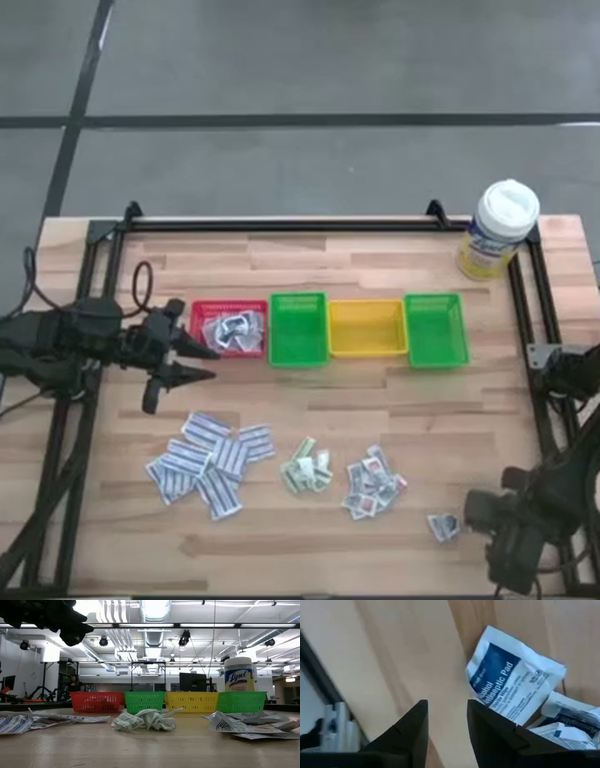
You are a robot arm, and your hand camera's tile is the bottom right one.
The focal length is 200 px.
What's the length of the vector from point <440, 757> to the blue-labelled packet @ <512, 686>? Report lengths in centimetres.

8.4 cm.

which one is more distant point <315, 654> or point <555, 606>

Point <315, 654>.

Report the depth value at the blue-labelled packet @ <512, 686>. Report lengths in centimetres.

11.7 cm.

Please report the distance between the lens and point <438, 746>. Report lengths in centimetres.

15.7 cm.

